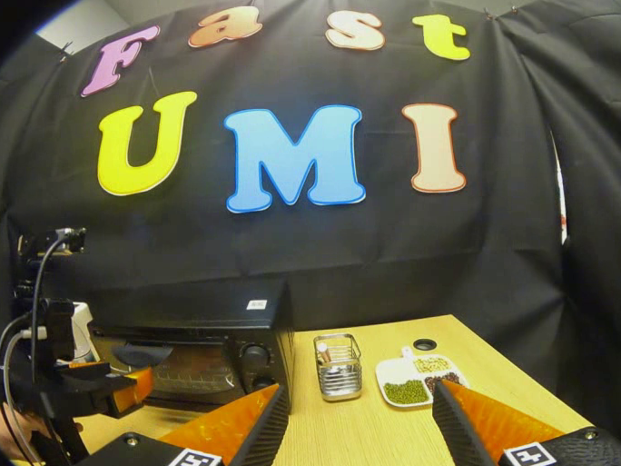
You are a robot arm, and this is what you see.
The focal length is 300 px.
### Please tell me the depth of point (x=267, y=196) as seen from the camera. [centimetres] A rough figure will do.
69

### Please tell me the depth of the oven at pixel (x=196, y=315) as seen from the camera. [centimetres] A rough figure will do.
40

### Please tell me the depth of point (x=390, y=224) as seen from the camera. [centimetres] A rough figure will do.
70

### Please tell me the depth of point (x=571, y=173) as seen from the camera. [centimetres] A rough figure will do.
57

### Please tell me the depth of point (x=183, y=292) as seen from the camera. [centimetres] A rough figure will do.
54

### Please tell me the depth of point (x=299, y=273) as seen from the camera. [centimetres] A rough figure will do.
70

